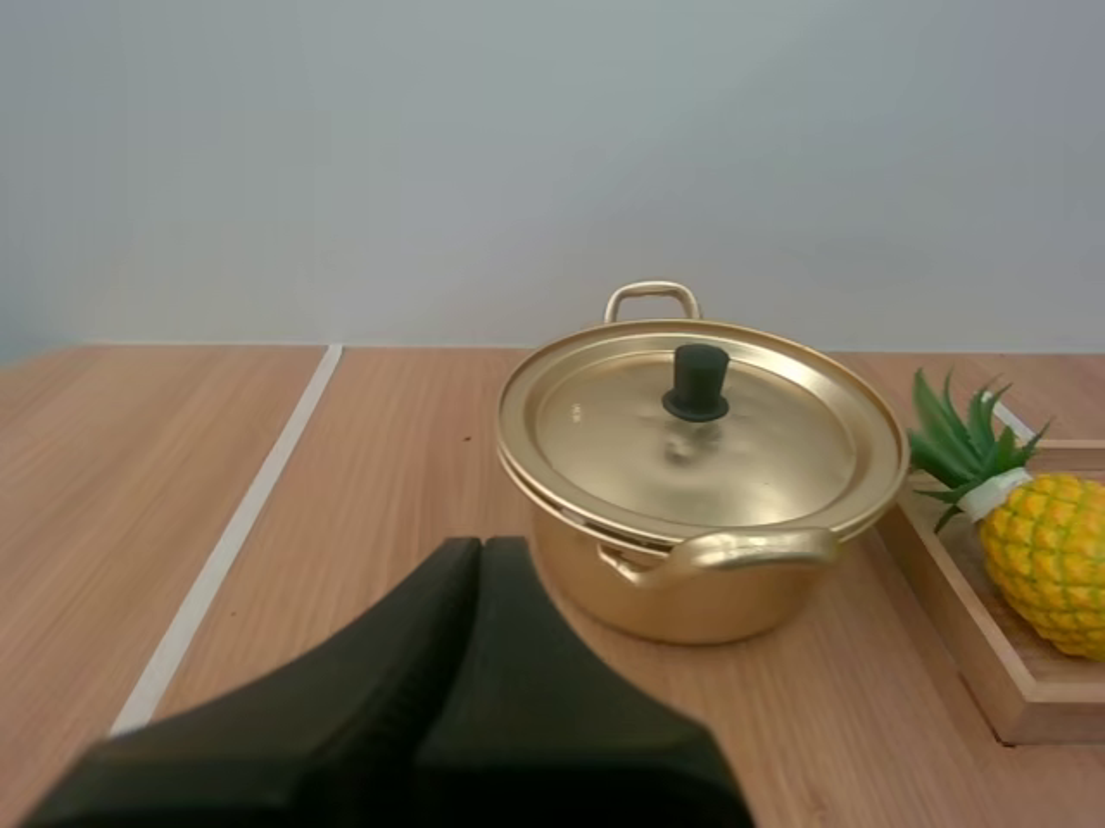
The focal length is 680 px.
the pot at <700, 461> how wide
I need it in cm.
16.4 cm.
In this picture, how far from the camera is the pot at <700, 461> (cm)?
26.2 cm.
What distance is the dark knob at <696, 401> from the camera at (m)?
0.279 m.
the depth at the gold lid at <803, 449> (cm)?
27.2 cm.
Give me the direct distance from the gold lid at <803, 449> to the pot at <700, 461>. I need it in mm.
46 mm.
